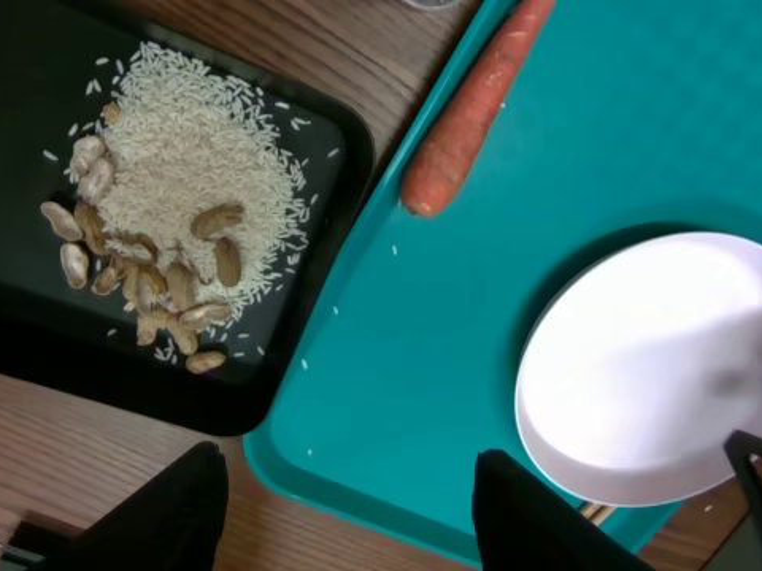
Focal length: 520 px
How far forward, along the gripper's axis, is the carrot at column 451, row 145 from the tips of the jaws? Tell me briefly. Answer: Around 18.6 cm to go.
how far do the fingers have to go forward to get to the teal tray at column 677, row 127
Tell me briefly. Answer: Estimated 21.9 cm.
How far ahead of the fingertips is the plate at column 670, row 359, measured along the gripper's pointing direction? Tell me briefly. Answer: 20.7 cm.
To have my jaws aim straight at the teal tray, which way in my camera view: up or down? Answer in a sentence. Answer: Go up.
How far to the side of the end effector does the teal tray lie? Tell me briefly. Answer: Around 17.8 cm to the right.
Before grasping the carrot, what lateral and vertical alignment move is needed? Answer in a sentence. Answer: Shift 4.9 cm to the right and 2.4 cm up.
